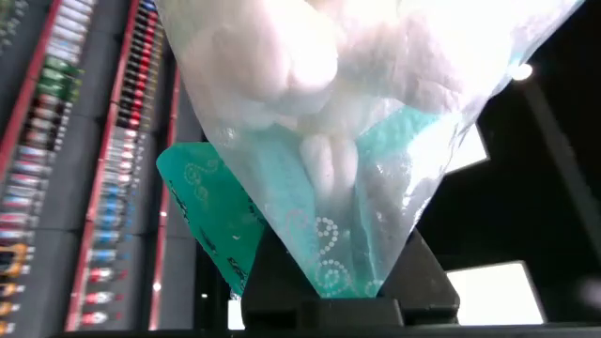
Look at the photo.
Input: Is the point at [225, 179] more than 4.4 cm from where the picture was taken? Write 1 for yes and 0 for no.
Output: 1
